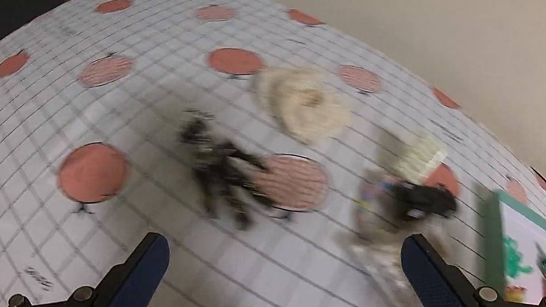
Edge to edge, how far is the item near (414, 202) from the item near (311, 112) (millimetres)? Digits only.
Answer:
77
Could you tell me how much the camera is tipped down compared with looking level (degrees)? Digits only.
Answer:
51
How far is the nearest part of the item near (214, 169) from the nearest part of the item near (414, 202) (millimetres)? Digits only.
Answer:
107
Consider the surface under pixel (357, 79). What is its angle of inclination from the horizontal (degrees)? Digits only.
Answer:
0
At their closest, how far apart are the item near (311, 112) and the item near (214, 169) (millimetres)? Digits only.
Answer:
57
